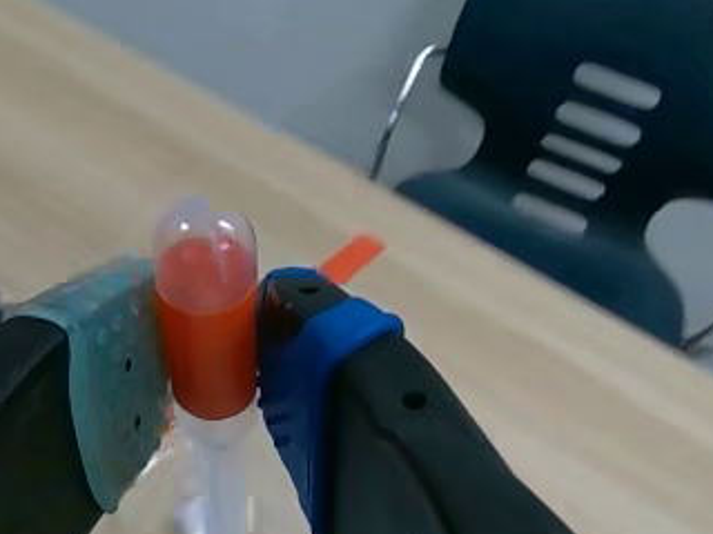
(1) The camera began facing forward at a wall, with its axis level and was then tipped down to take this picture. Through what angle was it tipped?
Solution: Roughly 35 deg
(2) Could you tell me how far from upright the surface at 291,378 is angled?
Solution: Roughly 5 deg
